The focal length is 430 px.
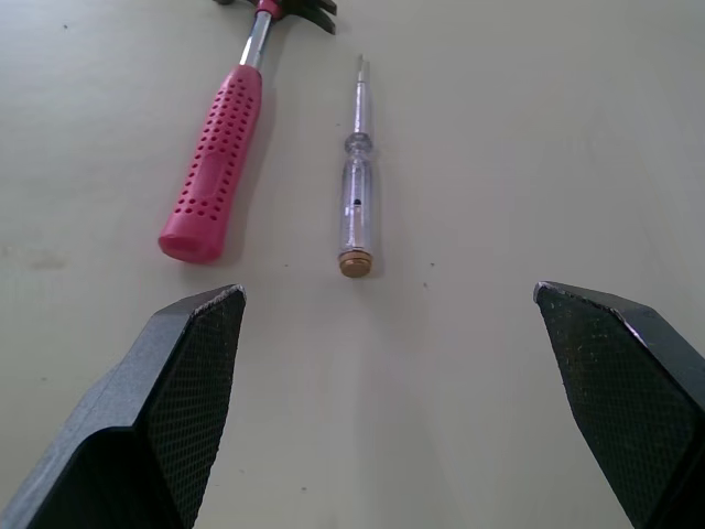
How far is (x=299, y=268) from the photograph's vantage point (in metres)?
0.176

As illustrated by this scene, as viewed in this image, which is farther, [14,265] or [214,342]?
[14,265]

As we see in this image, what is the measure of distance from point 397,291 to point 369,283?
0.012m

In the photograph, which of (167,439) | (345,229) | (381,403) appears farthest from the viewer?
(345,229)

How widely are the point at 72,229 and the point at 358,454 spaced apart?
0.473ft

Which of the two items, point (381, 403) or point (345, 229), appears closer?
point (381, 403)

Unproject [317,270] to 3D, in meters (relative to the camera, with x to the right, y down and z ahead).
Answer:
(-0.015, 0.001, 0.177)

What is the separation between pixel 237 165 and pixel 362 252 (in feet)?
0.224

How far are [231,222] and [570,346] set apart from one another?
0.455ft

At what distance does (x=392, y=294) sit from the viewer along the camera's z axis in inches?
6.88

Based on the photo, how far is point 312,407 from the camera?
0.151m

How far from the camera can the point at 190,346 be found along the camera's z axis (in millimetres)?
69

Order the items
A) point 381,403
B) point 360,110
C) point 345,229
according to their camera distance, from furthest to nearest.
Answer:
point 360,110 > point 345,229 > point 381,403

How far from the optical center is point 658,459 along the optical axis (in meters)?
0.064

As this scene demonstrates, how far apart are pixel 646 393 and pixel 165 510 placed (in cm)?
7.5

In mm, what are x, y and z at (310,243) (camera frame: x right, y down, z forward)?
(-19, -10, 182)

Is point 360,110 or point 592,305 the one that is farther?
point 360,110

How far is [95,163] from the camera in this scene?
18.9cm

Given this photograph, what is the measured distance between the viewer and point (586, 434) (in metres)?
0.083

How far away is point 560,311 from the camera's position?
9.3 cm

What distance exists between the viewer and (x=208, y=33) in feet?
0.763

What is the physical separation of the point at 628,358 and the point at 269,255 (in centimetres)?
13.6

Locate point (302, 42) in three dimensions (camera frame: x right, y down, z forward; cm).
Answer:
(-2.9, -12.5, 23.6)
